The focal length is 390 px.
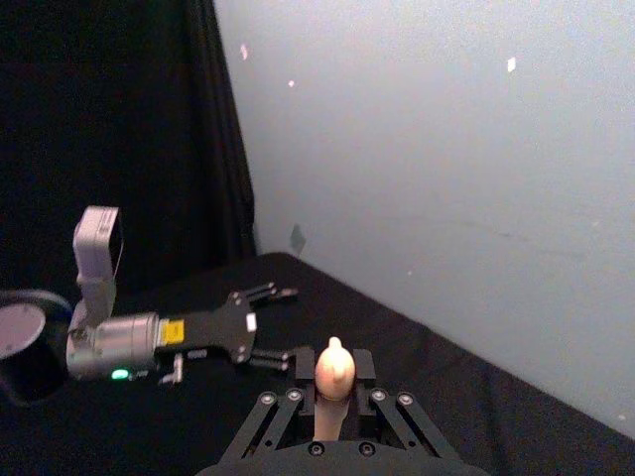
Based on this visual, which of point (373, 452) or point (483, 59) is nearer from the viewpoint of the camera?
point (373, 452)

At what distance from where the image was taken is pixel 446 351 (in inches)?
20.83

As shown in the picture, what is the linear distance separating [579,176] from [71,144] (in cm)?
89.5

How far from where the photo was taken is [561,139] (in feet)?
1.212

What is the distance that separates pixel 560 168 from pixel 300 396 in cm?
36.5

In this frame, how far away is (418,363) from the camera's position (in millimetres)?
512

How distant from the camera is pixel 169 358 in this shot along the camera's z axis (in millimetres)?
379

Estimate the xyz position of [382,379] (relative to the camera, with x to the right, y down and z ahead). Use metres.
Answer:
(0.084, 0.178, 0.490)

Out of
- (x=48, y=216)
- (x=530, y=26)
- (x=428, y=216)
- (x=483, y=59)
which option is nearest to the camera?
(x=530, y=26)

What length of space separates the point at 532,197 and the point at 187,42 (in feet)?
2.691

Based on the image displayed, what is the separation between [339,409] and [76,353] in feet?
0.980

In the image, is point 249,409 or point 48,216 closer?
point 249,409

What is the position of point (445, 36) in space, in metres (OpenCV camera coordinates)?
(0.147, -0.229, 0.438)

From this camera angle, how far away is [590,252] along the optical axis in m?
0.375

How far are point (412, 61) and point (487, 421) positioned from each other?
1.406ft

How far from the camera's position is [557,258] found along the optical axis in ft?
1.326

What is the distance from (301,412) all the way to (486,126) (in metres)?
0.400

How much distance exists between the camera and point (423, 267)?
0.572m

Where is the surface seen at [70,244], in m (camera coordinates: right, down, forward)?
(-0.539, 0.014, 0.855)

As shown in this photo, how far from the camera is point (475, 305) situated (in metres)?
0.510

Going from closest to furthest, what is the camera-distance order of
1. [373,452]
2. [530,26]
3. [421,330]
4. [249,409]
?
[373,452]
[530,26]
[249,409]
[421,330]

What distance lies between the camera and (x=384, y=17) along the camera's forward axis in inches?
19.79

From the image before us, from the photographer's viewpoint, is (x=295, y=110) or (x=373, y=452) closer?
(x=373, y=452)
